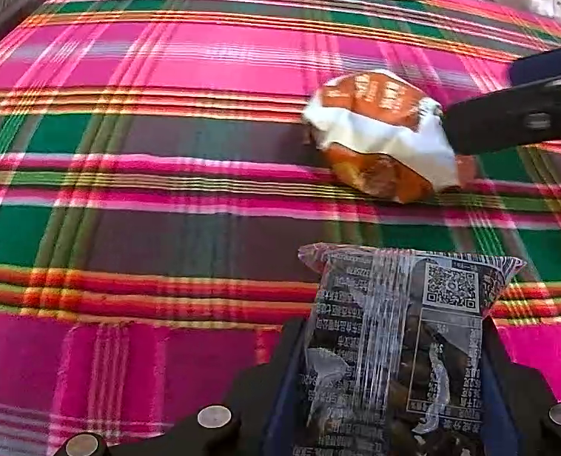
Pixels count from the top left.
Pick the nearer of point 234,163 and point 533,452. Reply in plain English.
Between point 234,163 and point 533,452, the one that comes first in depth is point 533,452.
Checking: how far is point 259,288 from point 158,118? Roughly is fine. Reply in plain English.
distance from point 259,288 to point 158,118 is roughly 13 centimetres
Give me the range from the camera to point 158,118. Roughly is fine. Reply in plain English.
Along the camera's viewing axis, point 158,118 is 26 centimetres out.
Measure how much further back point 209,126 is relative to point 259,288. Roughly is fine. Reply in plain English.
The distance from the camera to point 209,126 minus the distance to point 259,288 comes out to 7 centimetres.
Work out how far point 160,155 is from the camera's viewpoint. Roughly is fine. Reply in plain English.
The z-distance from the camera to point 160,155 is 23 centimetres.
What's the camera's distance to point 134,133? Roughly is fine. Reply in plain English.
The depth of point 134,133 is 24 centimetres.
